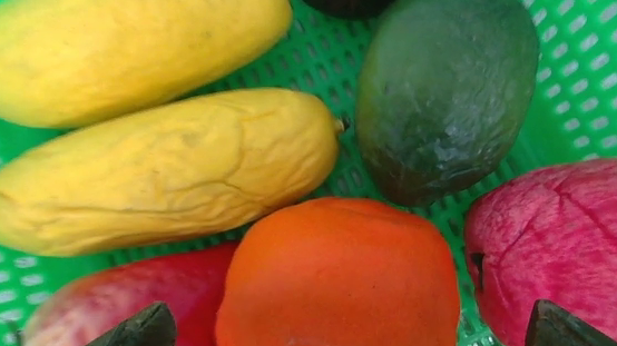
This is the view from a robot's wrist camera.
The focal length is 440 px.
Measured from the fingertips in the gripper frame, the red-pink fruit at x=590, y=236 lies 2.4 inches to the right, 0.3 inches up and 0.9 inches forward.
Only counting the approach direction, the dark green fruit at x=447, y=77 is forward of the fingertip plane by 2.3 inches.
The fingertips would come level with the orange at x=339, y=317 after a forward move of 0.4 inches.
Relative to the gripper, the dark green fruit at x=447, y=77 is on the right.
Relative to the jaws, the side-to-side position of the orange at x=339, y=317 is 0.1 inches to the left.
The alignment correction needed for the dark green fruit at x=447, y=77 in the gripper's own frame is 1.1 inches to the right and 1.6 inches up.
